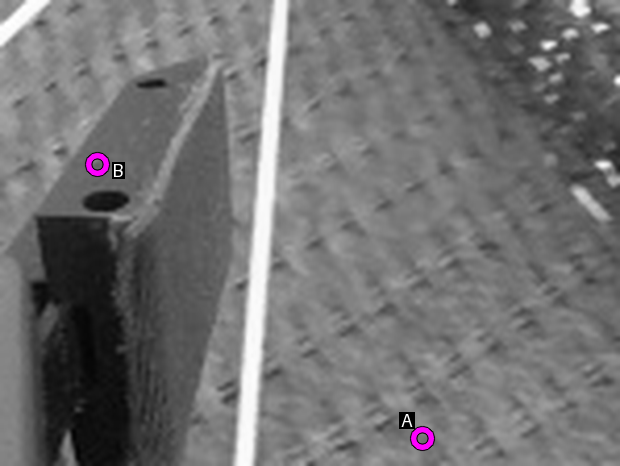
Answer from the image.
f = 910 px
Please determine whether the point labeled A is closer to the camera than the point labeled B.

No.

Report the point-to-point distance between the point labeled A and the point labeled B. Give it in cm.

17.0 centimetres

